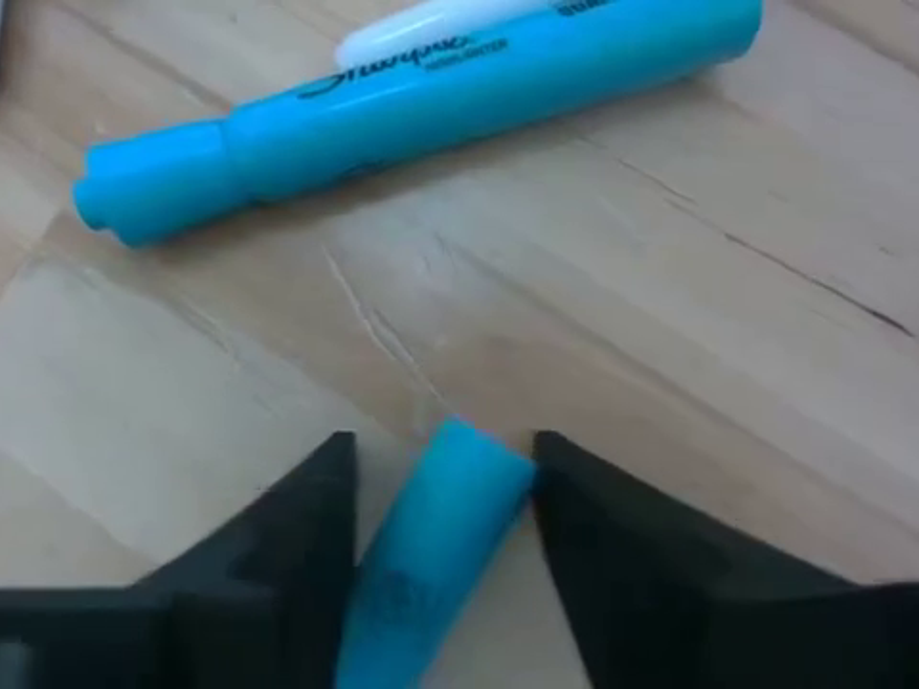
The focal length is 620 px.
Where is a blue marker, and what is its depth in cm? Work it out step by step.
Position in the image: (584, 50)
Opposite edges: (402, 54), (432, 153)
Size in pixels = sqrt((432 - 402)^2 + (153 - 54)^2) = 103 px
Actual size: about 1.6 cm
Distance from the camera = focal length * actual size / size in pixels = 620 * 1.6 / 103 = 9.6 cm
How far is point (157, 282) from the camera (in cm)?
11.3
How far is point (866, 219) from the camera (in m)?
0.11
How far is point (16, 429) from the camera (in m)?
0.11
